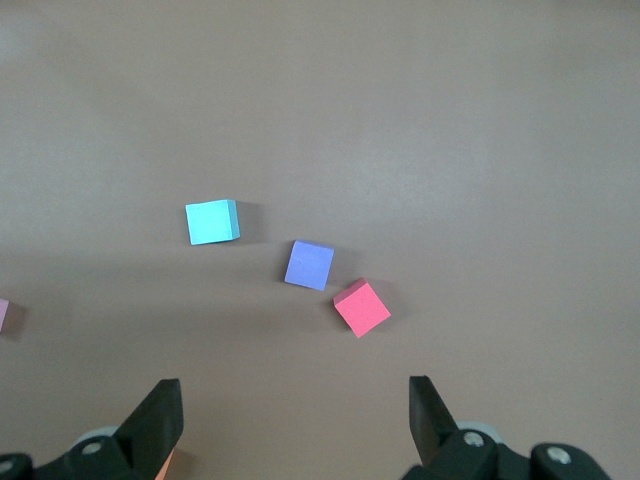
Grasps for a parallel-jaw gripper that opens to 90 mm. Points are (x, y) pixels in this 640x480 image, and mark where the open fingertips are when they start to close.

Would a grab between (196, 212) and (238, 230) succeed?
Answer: No

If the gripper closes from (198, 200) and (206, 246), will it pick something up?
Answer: Yes

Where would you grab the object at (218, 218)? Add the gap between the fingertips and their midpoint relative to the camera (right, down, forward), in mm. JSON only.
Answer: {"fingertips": [[214, 199], [219, 244]], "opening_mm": 69, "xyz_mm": [-159, -30, 585]}

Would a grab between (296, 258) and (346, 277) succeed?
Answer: No

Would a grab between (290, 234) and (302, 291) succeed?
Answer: Yes

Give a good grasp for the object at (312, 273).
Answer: [[284, 256], [335, 269]]

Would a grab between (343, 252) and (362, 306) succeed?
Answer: No

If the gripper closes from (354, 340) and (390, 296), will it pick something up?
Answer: Yes

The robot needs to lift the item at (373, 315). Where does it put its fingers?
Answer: [[339, 320], [382, 290]]

